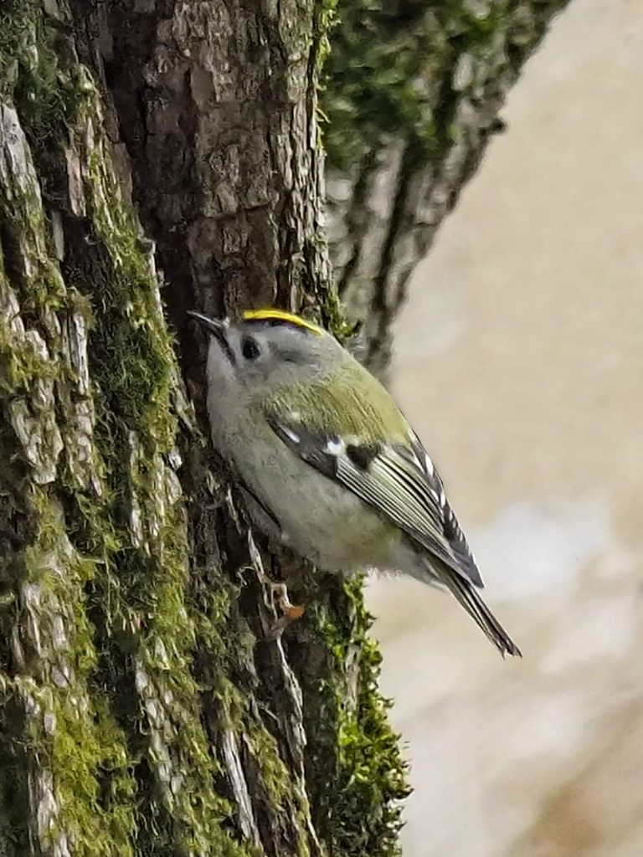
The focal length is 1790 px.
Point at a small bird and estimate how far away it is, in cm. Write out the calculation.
Position in the image: (332, 459)
Edge pixels: (197, 312), (510, 654)
Size in pixels = sqrt((510 - 197)^2 + (654 - 312)^2) = 464 px
True size ≈ 8.4 cm
Distance = focal length * true size / size in pixels = 1790 * 8.4 / 464 = 32.4 cm
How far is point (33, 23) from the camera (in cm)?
25.8
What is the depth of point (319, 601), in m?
0.317
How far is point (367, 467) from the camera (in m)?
0.326
